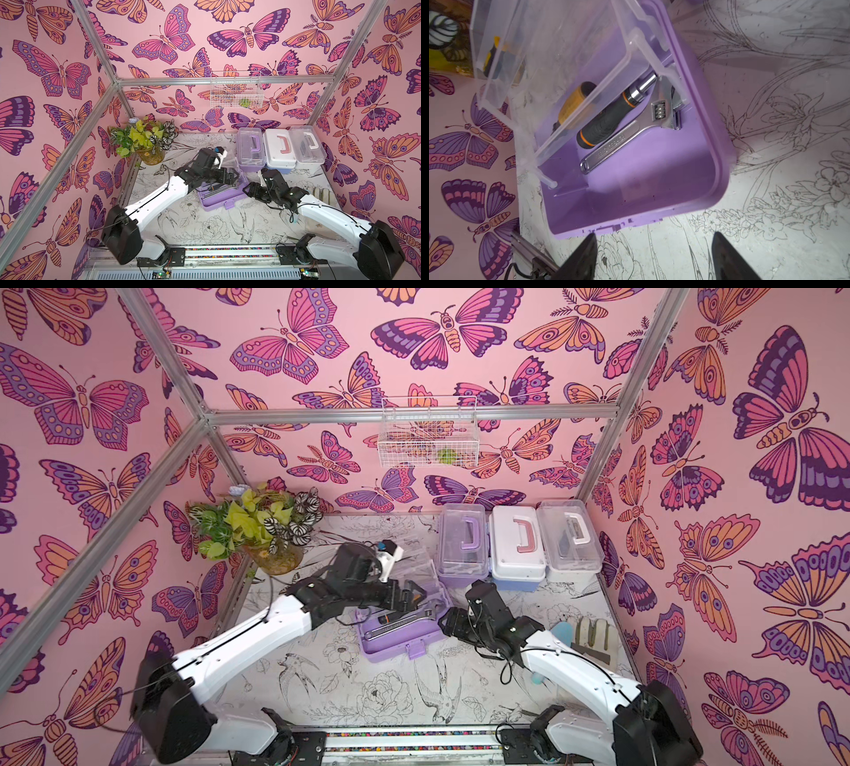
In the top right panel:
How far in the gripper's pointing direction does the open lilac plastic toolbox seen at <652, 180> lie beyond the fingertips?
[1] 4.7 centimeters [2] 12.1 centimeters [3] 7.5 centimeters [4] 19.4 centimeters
2
